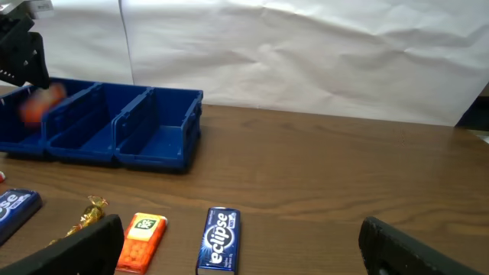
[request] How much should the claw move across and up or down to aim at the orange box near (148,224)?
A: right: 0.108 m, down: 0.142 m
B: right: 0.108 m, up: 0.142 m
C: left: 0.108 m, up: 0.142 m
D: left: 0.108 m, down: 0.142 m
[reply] D
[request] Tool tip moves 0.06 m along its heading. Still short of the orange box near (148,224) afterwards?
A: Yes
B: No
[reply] A
